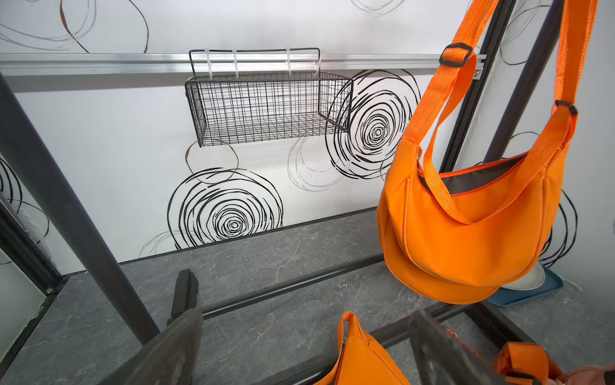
> Suppose a straight sweep across the picture passes the black corner post @ (x=56, y=189) and then the strap @ (x=558, y=141). Does it end on the left or right side?
Options: left | right
right
> If a rail moved the gripper sideways until it reached the black corner post @ (x=56, y=189), would it carry the gripper left or right in the camera image?
Options: right | left
left
